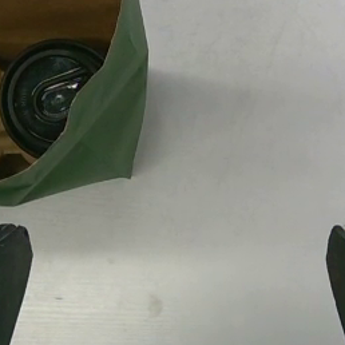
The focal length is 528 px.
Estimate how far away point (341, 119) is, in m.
0.497
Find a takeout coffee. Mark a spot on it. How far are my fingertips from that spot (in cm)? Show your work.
Where the fingertips would meet: pixel (167, 207), depth: about 14.9 cm
Takeout coffee: pixel (50, 96), depth: about 36.4 cm
Forward = object depth - fingertip depth = 36.4 - 14.9 = 21.5 cm
Right of the fingertips: about -8.5 cm
Down from the fingertips: about -4.9 cm
Total distance = sqrt(forward^2 + right^2 + down^2) = sqrt(21.5^2 + (-8.5)^2 + (-4.9)^2) = 23.6 cm
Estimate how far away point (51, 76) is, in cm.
36.6
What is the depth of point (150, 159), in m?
0.486
